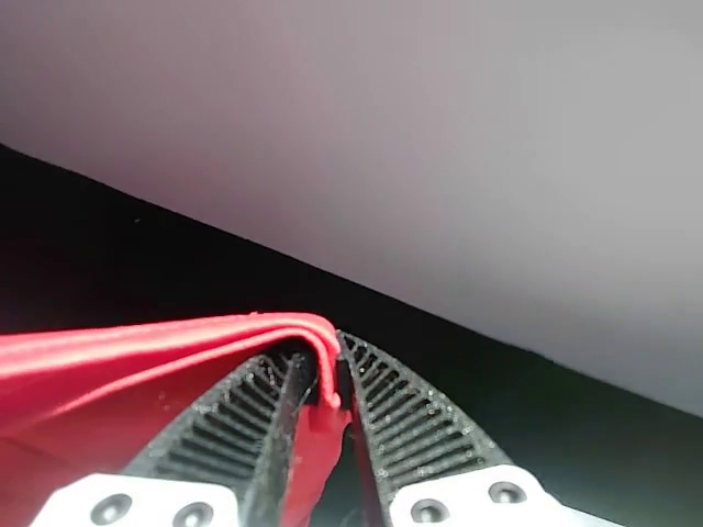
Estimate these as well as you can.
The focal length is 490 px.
> the depth at the point at [453, 153]? Reply in plain English.
In camera coordinates, the point at [453, 153] has a depth of 10.5 in.
> Report the depth value at the point at [425, 232]. Reply in plain English.
The point at [425, 232] is at a depth of 12.4 in.
> How far back from the lens is the point at [540, 432]? Reply in plain English.
The camera is separated from the point at [540, 432] by 12.8 in.
> How distant is the point at [246, 141] from the point at [425, 232]? Reply in plain English.
The distance separating the point at [425, 232] and the point at [246, 141] is roughly 5.0 in.
> Depth of the point at [116, 246] from the viewer? Reply in plain English.
The depth of the point at [116, 246] is 13.7 in.
> Is the point at [444, 412] in excess of 6 in from the lens?
No.
> I'd like the distance from the camera to the point at [338, 301]. Reply in plain English.
The photo places the point at [338, 301] at a depth of 14.2 in.
